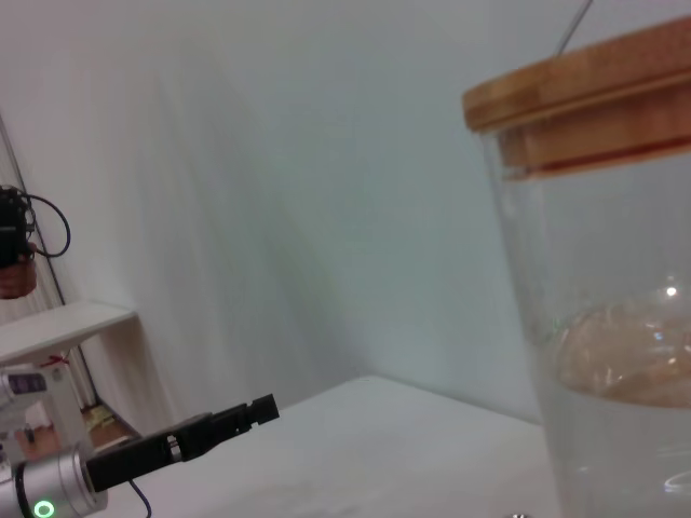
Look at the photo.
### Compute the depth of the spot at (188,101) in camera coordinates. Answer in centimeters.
130 cm

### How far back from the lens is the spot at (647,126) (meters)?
0.19 m

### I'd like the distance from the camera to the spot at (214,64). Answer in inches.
46 in

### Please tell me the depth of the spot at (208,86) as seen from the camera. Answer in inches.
47 in

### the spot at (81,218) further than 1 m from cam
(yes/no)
yes

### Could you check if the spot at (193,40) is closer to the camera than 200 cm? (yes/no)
yes

